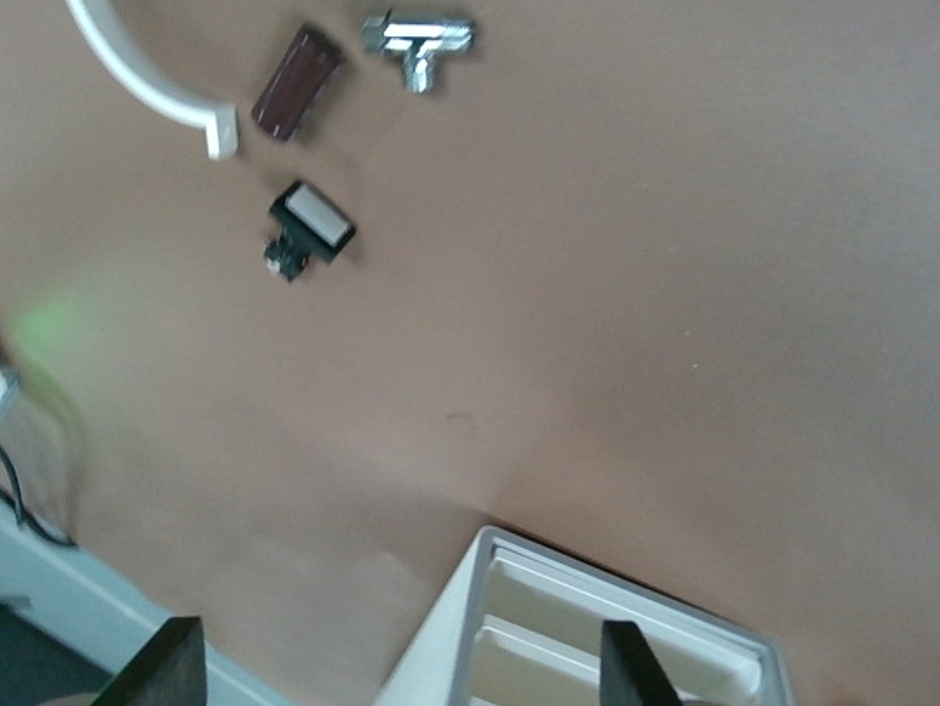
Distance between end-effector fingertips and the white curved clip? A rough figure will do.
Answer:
16 inches
